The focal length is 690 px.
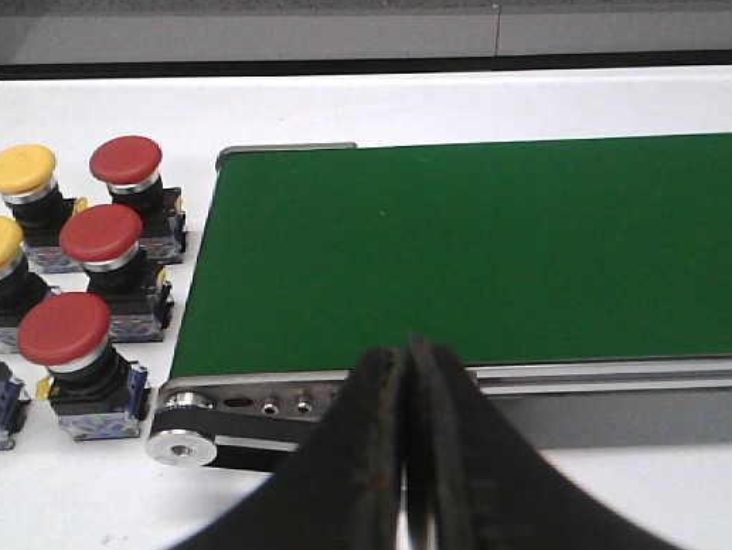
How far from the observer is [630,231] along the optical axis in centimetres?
33.8

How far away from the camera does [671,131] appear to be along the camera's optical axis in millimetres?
501

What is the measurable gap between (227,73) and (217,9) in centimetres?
5.9

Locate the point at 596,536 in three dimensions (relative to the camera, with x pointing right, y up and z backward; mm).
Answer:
(21, -24, -64)

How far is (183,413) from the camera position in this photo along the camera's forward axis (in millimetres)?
282

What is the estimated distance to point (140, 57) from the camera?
57.9 cm

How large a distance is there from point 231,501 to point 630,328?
197 millimetres

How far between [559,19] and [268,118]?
0.24 metres

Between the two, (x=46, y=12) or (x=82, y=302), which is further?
(x=46, y=12)

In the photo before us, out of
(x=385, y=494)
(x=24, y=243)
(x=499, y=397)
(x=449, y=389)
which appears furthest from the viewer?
(x=24, y=243)

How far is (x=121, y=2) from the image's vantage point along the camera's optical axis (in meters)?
0.54

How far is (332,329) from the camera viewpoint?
309 mm

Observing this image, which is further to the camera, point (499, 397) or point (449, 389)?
point (499, 397)

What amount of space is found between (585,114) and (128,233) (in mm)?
348

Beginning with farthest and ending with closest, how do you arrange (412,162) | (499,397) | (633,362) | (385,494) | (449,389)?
(412,162) > (499,397) > (633,362) > (449,389) > (385,494)

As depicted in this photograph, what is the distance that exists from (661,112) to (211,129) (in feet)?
1.13

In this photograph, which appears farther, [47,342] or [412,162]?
[412,162]

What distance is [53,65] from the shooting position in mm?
589

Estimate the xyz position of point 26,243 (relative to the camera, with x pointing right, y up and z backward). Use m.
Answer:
(-0.197, 0.019, -0.417)

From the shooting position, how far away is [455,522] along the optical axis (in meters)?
0.07

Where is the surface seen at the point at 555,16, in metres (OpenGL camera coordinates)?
(0.150, 0.205, -0.534)

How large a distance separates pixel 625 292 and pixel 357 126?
27.4 cm

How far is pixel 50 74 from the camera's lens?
23.28 inches
